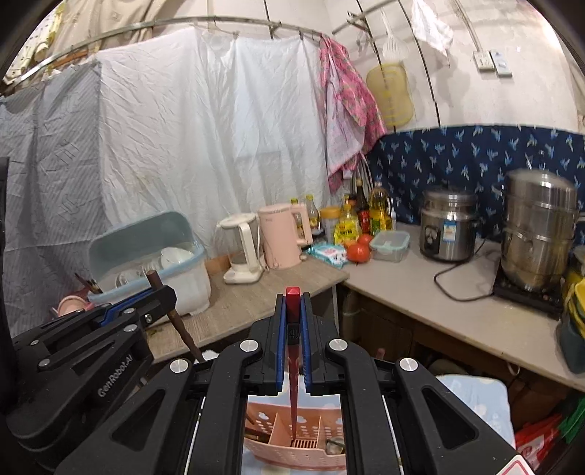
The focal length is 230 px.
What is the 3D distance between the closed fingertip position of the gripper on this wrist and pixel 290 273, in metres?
0.706

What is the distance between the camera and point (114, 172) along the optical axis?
0.609 meters

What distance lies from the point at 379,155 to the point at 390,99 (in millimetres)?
348

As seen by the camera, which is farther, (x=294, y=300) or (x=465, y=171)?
(x=465, y=171)

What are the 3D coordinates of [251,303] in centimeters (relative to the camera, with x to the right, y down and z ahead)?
(-13.3, 17.8, 68.1)

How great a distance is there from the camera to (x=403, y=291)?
2.100 feet

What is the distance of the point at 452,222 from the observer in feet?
2.124

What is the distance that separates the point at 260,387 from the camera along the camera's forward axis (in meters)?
0.061

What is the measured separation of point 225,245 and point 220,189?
23.4cm

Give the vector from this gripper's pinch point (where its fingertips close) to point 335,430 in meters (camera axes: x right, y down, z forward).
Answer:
(0.063, 0.250, 0.132)

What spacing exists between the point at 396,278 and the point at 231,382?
755 mm

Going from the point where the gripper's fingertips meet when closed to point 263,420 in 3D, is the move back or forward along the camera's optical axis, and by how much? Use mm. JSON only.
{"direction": "forward", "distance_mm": 154}

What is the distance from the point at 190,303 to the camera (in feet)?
2.027

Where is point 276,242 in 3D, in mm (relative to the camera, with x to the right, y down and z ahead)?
(-66, -14, 847)

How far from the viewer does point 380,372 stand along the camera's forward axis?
66mm

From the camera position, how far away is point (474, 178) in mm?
727

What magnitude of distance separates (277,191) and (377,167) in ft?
2.013

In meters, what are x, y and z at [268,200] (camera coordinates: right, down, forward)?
(-0.118, -0.204, 1.009)

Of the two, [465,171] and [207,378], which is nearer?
[207,378]

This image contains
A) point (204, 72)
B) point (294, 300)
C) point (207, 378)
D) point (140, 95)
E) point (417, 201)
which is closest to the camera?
point (207, 378)

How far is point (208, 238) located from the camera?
0.889m

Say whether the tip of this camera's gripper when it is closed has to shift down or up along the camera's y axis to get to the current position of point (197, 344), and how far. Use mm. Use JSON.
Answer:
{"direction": "down", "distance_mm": 225}

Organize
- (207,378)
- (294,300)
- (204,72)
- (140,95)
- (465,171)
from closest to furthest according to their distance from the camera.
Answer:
(207,378)
(294,300)
(140,95)
(204,72)
(465,171)

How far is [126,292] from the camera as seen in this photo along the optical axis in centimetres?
48.7

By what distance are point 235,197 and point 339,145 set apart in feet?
2.021

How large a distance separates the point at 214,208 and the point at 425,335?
910 millimetres

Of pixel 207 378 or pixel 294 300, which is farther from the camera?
pixel 294 300
